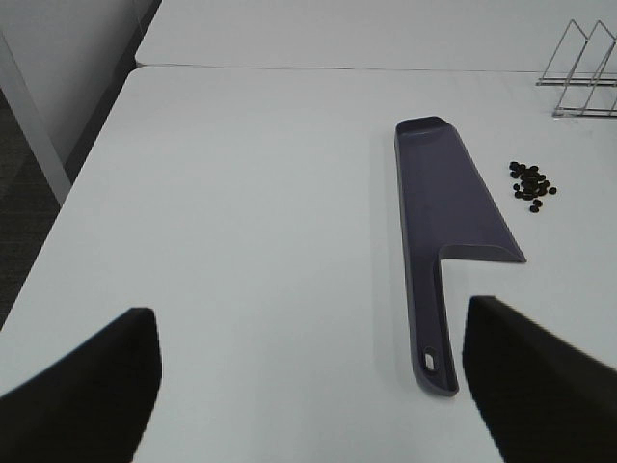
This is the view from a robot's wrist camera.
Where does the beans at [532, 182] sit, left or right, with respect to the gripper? Right, that's it.
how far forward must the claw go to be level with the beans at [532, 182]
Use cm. About 36.3 centimeters.
